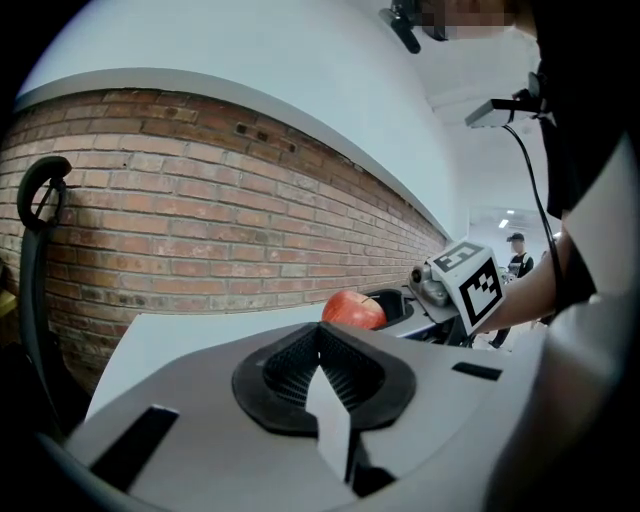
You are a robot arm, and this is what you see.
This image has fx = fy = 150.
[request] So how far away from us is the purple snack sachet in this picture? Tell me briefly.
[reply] There isn't a purple snack sachet in this view.
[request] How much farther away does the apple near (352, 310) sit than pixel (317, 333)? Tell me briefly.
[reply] Measured from the camera, the apple near (352, 310) sits behind pixel (317, 333) by 53 millimeters.
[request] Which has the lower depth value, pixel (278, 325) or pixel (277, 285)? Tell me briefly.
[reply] In the depth comparison of pixel (278, 325) and pixel (277, 285), the closer one is pixel (278, 325).
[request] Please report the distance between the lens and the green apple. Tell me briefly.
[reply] I don't see a green apple.
